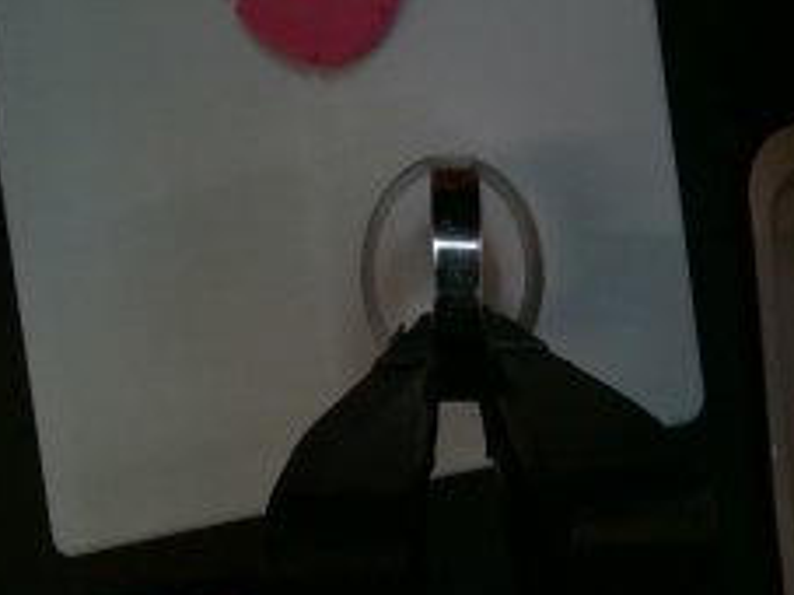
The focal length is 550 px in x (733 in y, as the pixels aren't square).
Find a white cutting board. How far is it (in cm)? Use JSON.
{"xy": [190, 208], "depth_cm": 23.5}
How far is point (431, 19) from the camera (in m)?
0.229
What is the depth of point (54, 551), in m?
0.245
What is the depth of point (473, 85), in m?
0.230
